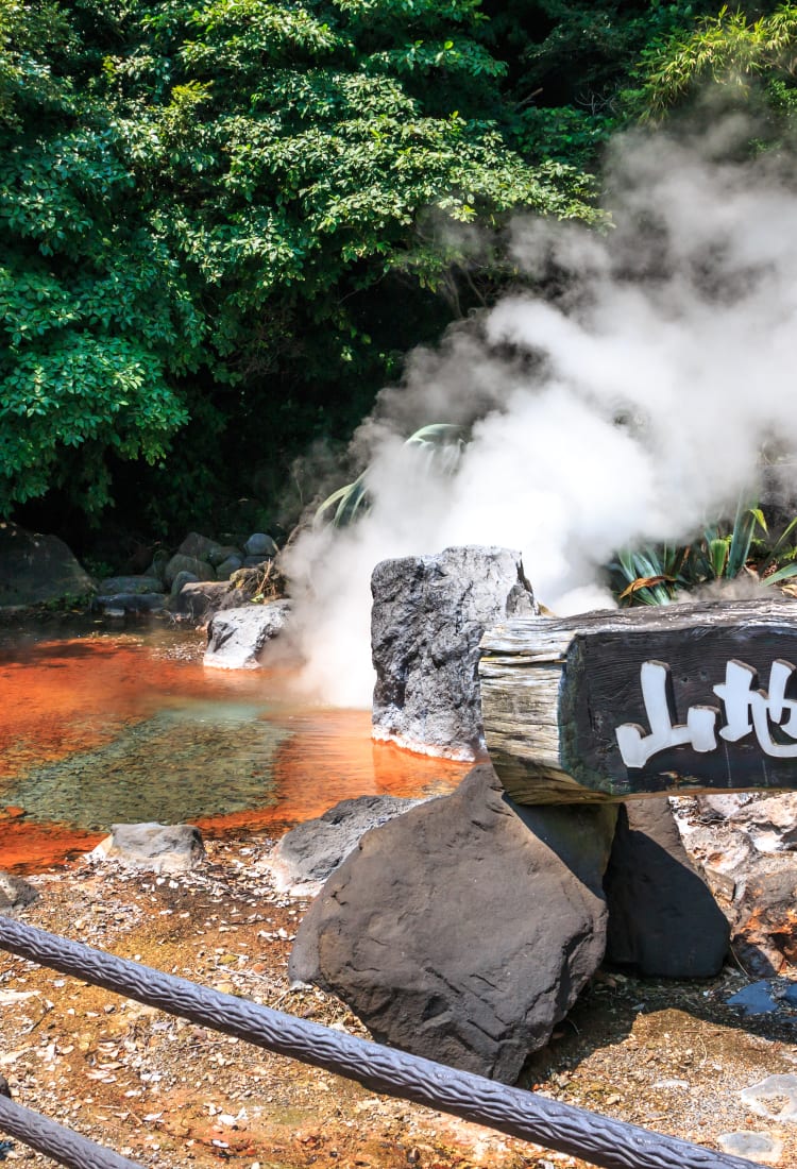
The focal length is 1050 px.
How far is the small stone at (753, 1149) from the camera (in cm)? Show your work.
Edges: (716, 1139), (782, 1151)
Physical size: about 16.2 cm
Size in the image = sqrt((782 - 716)^2 + (1151 - 1139)^2) = 67 px
Depth = focal length * physical size / size in the image = 1050 * 16.2 / 67 = 253.9 cm
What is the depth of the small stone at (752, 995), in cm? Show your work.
Edges: (726, 1002), (776, 1002)
Physical size: about 15.6 cm
Size in the image = 776 - 726 = 50 px
Depth = focal length * physical size / size in the image = 1050 * 15.6 / 50 = 327.6 cm
